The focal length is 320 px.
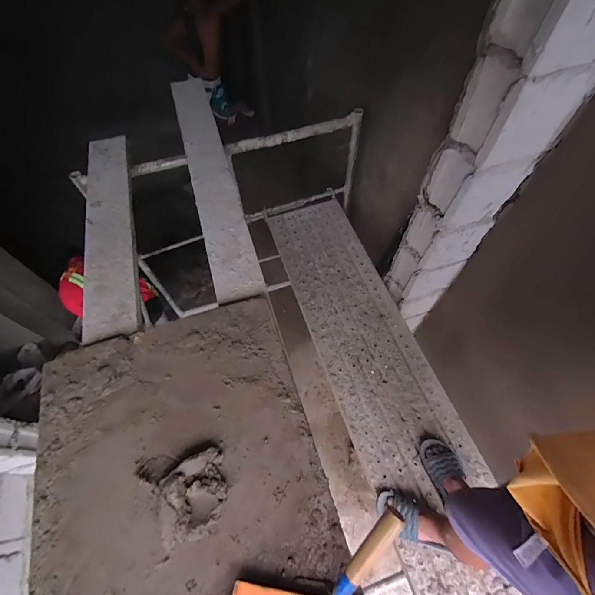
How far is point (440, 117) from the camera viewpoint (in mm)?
1103

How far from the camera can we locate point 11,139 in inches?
82.21

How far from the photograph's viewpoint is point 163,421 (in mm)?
763

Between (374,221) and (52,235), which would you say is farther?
(52,235)

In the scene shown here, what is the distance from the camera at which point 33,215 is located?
7.248 feet

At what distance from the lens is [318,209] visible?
174.7cm

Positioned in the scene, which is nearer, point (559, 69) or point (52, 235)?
point (559, 69)

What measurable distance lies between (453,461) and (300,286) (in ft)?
3.008

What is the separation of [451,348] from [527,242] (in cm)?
53.2

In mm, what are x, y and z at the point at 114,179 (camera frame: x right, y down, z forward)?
(-695, -449, 1223)

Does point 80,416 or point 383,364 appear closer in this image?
point 80,416

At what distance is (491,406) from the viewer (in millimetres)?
1387

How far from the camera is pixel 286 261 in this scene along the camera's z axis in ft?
5.265

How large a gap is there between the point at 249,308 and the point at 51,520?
62.9 centimetres

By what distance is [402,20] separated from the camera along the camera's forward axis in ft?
3.055

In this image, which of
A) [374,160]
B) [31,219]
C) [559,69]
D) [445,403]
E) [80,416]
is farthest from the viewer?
[31,219]

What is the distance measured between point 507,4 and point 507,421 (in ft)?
4.576

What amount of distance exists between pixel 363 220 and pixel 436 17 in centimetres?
95.6

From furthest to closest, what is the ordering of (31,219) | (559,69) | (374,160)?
1. (31,219)
2. (374,160)
3. (559,69)

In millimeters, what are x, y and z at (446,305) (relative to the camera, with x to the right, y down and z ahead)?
(662, 38, 1433)

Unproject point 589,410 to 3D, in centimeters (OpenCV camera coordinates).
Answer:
(112.7, 43.5, 124.2)

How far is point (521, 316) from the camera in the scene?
1325mm

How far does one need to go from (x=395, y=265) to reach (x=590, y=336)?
758 millimetres
